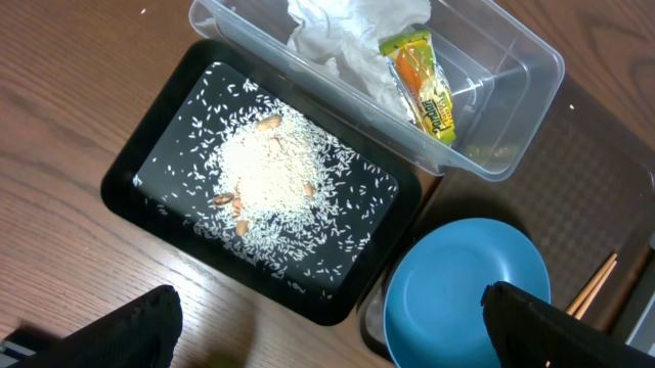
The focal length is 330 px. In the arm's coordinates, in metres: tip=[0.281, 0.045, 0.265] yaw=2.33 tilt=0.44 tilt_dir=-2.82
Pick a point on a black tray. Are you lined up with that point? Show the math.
Black tray: pixel (133, 204)
Going straight down, the gripper lands at: (279, 201)
Error right in the image: about -0.148 m
Error up in the image: about -0.003 m
Image right, in the arm's axes = (cos(yaw), sin(yaw)) = (cos(2.33), sin(2.33)) = (-0.688, 0.725)
Image up, in the arm's axes = (-sin(yaw), cos(yaw)) = (-0.725, -0.688)
Move = error right * image right + error up * image up = -0.148 * (-0.688, 0.725) + (-0.003) * (-0.725, -0.688) = (0.104, -0.105) m
Target = tip + move = (0.281, 0.045) + (0.104, -0.105) = (0.385, -0.060) m
Length of the move = sqrt(0.104^2 + (-0.105)^2) = 0.148 m
Lined up (within 0.02 m)? 0.148 >= 0.02, so no
